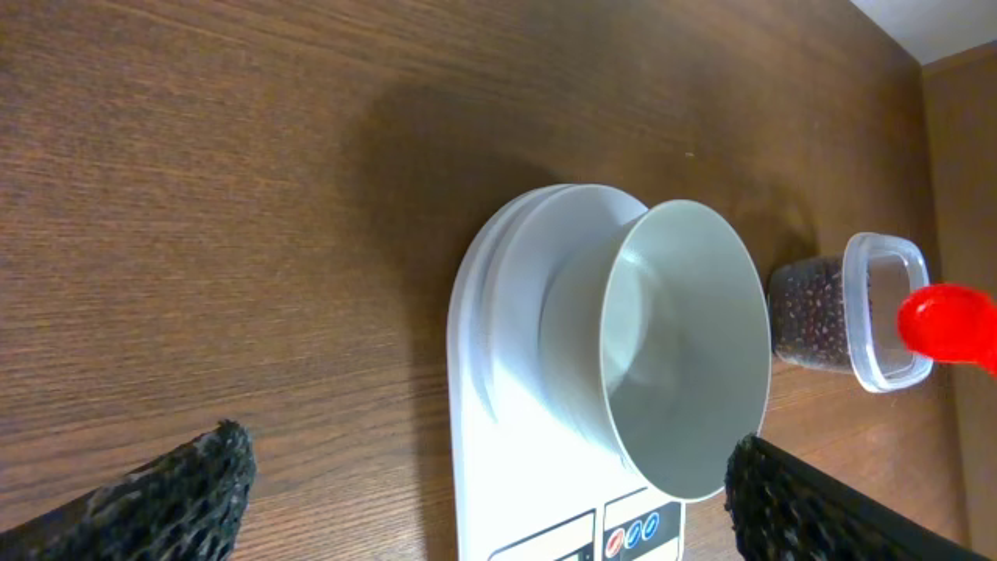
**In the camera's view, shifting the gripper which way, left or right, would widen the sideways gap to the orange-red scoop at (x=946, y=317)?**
left

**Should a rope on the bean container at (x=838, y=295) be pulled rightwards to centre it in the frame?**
no

